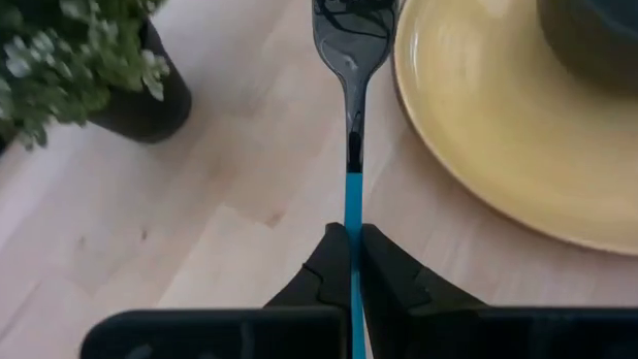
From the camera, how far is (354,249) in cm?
9.1

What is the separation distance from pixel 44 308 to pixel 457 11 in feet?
1.197

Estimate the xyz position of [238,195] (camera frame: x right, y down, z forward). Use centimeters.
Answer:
(-5.6, 1.1, 23.7)

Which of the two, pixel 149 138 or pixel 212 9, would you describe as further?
pixel 212 9

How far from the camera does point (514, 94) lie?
223 millimetres

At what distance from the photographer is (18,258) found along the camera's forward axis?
0.249 m

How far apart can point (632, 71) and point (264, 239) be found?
21.8cm

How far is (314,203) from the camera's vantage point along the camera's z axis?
0.225 metres

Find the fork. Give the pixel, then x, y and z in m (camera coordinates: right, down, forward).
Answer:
[351, 118], at (0.009, -0.018, 0.096)

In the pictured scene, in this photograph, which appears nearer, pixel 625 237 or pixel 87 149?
pixel 625 237

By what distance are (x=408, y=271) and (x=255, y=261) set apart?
0.163 metres

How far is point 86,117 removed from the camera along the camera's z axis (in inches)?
5.97

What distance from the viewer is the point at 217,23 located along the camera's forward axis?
0.298 m

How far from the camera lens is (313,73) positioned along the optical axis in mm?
263

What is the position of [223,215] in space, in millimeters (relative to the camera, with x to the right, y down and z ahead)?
(-66, 25, 233)

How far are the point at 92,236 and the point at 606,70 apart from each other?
13.25 inches

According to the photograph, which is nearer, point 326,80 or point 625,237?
point 625,237

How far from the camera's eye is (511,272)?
0.627 feet
